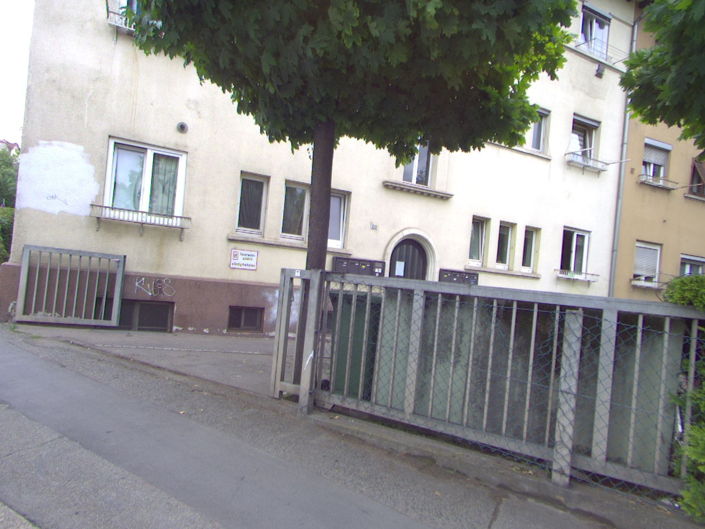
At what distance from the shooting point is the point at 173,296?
732 cm

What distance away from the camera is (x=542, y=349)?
3107 millimetres

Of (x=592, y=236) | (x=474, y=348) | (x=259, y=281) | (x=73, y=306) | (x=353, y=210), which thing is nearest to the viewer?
(x=474, y=348)

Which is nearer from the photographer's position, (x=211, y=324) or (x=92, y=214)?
(x=92, y=214)

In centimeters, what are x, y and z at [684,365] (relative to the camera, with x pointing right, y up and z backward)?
(206, -60, -272)

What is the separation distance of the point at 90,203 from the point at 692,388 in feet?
25.3

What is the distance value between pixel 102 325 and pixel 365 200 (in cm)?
528

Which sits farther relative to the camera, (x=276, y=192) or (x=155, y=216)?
(x=276, y=192)

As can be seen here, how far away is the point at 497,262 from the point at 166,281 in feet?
24.8

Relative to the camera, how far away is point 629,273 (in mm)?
12855

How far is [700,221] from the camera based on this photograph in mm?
14127

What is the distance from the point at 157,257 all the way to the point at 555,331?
6386 mm

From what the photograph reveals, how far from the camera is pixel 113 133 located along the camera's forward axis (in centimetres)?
701

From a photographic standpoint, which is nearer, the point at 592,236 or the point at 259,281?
the point at 259,281

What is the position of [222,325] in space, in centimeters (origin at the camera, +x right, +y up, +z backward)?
(-232, -105, -770)

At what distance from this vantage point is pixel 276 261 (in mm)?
8247

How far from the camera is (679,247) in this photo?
1374 centimetres

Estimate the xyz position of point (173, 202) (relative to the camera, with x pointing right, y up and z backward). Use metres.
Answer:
(-3.12, 1.03, -7.53)

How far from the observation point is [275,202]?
821 cm

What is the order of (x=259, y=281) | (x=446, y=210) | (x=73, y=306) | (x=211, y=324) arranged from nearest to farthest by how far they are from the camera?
(x=73, y=306) < (x=211, y=324) < (x=259, y=281) < (x=446, y=210)

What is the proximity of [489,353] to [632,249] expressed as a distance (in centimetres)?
1201

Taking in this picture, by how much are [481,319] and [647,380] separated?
109cm

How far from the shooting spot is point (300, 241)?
8.63 m
